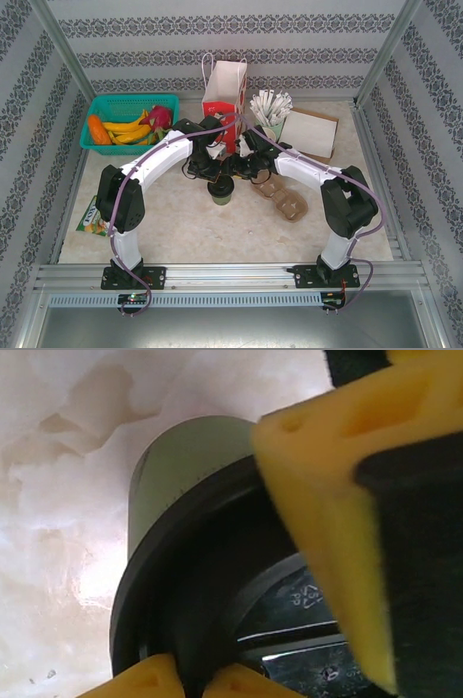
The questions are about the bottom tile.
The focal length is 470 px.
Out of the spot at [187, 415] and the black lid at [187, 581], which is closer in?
That's the black lid at [187, 581].
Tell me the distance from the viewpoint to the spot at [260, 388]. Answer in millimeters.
About 192 mm.
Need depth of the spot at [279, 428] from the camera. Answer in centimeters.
Around 6.8 cm.
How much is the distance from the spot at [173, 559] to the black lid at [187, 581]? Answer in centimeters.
That's roughly 0.5 cm.
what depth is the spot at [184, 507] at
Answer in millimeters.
Its depth is about 89 mm.
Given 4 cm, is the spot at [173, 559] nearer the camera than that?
No
